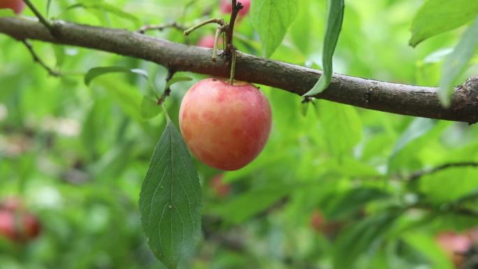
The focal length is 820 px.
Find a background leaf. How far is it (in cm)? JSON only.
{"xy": [111, 69], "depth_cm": 40.7}
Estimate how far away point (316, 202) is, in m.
0.550
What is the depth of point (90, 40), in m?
0.405
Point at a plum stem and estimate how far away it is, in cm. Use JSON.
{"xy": [204, 23], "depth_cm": 35.2}
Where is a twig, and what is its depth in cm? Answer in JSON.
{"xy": [161, 27], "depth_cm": 43.0}
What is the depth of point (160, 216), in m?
0.354
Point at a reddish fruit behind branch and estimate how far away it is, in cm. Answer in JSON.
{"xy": [225, 122], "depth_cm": 34.8}
